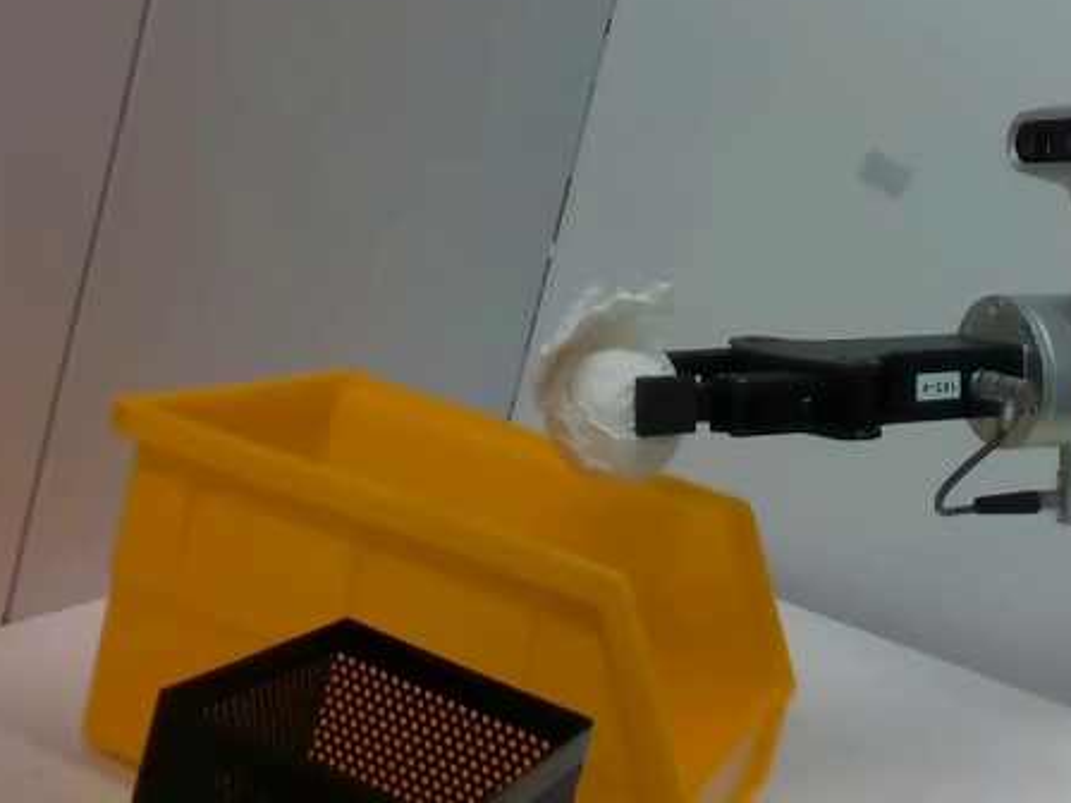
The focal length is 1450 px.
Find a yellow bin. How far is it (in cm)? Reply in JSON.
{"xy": [295, 505], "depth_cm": 46.3}
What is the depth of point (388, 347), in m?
0.795
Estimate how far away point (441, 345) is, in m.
0.849
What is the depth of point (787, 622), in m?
0.842
